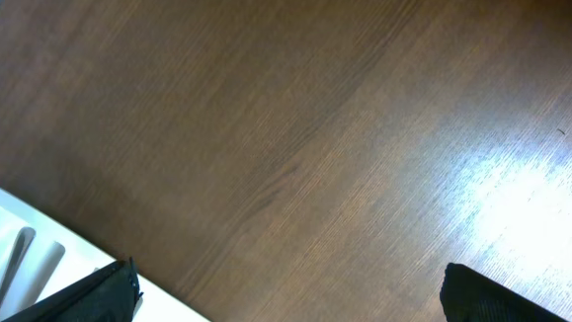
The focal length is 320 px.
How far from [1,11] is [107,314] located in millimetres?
490

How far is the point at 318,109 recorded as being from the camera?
379 millimetres

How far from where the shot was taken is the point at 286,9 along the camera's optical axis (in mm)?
379

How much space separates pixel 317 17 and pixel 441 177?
0.24 meters

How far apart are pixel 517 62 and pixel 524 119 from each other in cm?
6.6

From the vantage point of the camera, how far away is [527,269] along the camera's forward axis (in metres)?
0.37

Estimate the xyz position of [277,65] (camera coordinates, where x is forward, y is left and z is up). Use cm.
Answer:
(38.0, 1.0, 11.3)

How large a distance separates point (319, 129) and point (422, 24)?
6.77 inches

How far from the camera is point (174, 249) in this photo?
38.8cm

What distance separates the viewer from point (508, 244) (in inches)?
14.65

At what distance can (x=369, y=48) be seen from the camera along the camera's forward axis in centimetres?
37.5

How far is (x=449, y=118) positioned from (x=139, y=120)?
1.211 ft

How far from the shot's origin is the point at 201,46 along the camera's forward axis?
1.260ft

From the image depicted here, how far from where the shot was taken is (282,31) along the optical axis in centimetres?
38.0

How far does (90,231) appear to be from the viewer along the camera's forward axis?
0.39m

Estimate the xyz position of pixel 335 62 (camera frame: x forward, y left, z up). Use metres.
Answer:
(0.377, -0.058, 0.116)

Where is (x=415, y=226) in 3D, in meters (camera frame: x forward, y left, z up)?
(0.376, -0.152, -0.077)

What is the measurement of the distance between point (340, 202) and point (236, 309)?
0.590 feet
